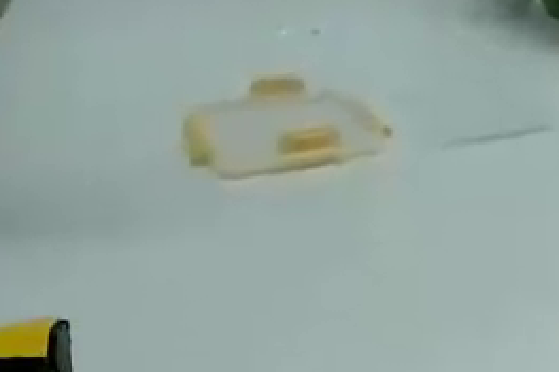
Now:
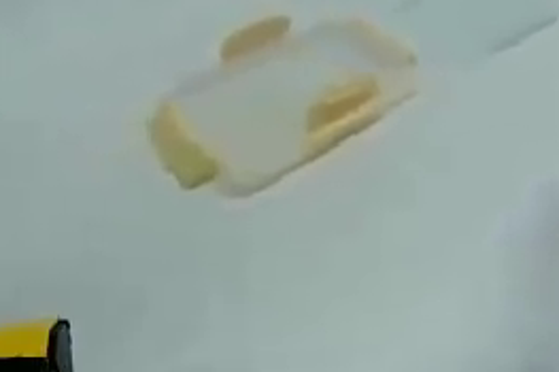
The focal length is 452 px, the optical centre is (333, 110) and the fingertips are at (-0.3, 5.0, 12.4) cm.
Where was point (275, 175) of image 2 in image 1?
[247, 172]
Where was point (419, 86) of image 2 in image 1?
[385, 150]
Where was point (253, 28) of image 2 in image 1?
[276, 80]
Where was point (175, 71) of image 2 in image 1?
[213, 91]
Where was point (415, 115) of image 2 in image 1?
[370, 169]
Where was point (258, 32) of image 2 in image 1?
[279, 84]
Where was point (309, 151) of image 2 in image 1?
[277, 166]
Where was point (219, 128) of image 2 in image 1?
[226, 136]
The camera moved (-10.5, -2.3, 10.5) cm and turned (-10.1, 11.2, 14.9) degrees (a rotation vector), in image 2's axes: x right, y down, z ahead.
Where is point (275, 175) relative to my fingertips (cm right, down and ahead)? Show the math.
In image 1: (247, 172)
Lens distortion: small
With the camera's turn undone = (247, 172) rotated by (10.1, -11.2, -14.9) degrees = (163, 126)
Shift in x = 163 - 275 = -112 px
Pixels from centre = 163 - 333 = -170 px
Depth = (focal length × move right - pixels from centre × move ahead) / shift = (452 × (-10.5) - (-170) × 10.5) / (-112) = (-4746 - (-1785)) / (-112) = -2961 / (-112) = 26.4 cm
Right of the camera = (x - centre x) × depth / focal length = (275 - 333) × 26.4 / 452 = -3.4 cm
Down from the camera = (y - centre y) × depth / focal length = (175 - 110) × 26.4 / 452 = 3.8 cm
From the fingertips = (right, down, depth) - fingertips = (-3.4, 3.8, 26.4) - (-0.3, 5.0, 12.4) = (-3.1, -1.2, 14.0) cm
Is that point where the fingertips would close? no
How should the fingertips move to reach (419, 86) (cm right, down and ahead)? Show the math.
In image 1: (385, 150)
Lens distortion: small
With the camera's turn undone = (385, 150) rotated by (10.1, -11.2, -14.9) degrees = (295, 68)
Shift in x = 295 - 419 = -124 px
Pixels from centre = 295 - 333 = -38 px
Depth = (focal length × move right - pixels from centre × move ahead) / shift = (452 × (-10.5) - (-38) × 10.5) / (-124) = (-4746 - (-399)) / (-124) = -4347 / (-124) = 35.1 cm
Right of the camera = (x - centre x) × depth / focal length = (419 - 333) × 35.1 / 452 = 6.7 cm
Down from the camera = (y - centre y) × depth / focal length = (86 - 110) × 35.1 / 452 = -1.9 cm
From the fingertips = (right, down, depth) - fingertips = (6.7, -1.9, 35.1) - (-0.3, 5.0, 12.4) = (7.0, -6.9, 22.7) cm
Is that point where the fingertips would close? no
